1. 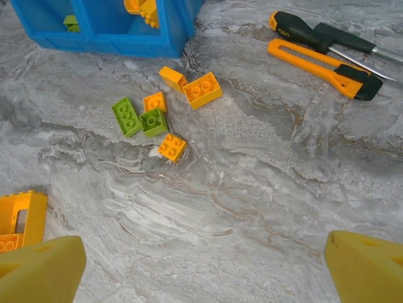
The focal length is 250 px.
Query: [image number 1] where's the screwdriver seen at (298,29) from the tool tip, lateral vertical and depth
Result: 131mm right, then 80mm up, then 299mm forward
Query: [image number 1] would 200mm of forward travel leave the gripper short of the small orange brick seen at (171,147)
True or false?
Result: true
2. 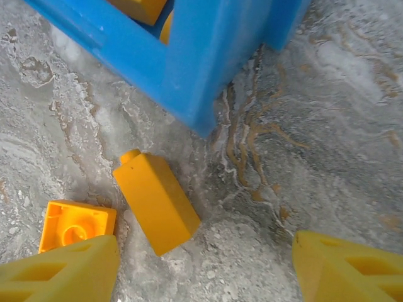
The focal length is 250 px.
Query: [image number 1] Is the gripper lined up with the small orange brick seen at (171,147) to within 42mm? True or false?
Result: false
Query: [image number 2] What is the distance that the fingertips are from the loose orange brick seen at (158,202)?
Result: 24mm
